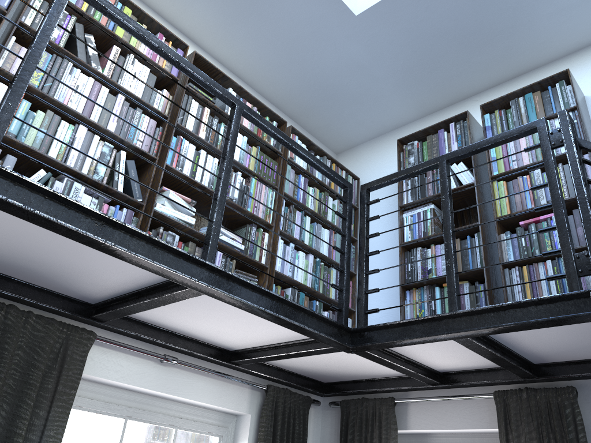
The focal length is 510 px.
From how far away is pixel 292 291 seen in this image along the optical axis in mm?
3261

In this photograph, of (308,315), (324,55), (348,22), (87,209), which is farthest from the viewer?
(324,55)

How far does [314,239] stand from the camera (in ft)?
11.8

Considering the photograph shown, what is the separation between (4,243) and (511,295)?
240 centimetres

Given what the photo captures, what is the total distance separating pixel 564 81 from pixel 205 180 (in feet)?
7.31

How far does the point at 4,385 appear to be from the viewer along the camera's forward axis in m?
2.06

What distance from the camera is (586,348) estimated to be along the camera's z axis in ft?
7.78

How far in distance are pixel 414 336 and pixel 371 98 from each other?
222 centimetres

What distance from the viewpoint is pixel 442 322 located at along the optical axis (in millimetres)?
2196

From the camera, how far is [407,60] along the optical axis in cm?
362

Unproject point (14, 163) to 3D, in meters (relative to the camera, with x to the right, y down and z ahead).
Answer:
(-1.19, -0.16, 2.17)

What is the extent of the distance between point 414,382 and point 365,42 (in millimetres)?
2239

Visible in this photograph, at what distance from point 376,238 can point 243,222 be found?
1.15 metres

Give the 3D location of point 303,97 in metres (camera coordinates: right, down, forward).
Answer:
(0.07, -0.82, 4.03)

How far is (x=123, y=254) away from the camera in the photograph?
66.8 inches

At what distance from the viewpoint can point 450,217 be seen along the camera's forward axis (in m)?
2.40

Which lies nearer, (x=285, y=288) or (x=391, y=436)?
(x=391, y=436)

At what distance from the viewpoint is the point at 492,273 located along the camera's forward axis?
2.91 meters

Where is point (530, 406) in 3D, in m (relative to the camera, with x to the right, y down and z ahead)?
(1.19, 1.04, 2.58)

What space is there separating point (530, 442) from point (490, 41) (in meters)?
2.43

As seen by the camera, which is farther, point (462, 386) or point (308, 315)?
point (462, 386)

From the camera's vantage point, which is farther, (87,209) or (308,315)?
(308,315)

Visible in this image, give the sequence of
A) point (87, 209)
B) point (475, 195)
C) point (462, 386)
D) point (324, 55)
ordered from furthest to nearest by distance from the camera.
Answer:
point (324, 55)
point (475, 195)
point (462, 386)
point (87, 209)
